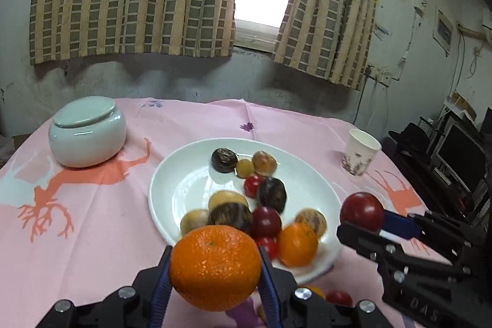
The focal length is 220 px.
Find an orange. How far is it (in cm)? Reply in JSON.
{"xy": [214, 264], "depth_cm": 9.3}
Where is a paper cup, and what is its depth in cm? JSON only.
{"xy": [361, 149], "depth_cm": 33.9}
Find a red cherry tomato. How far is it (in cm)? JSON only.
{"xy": [361, 210], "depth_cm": 13.8}
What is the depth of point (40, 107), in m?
0.824
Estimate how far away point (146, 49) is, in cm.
69.1
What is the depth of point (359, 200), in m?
0.142
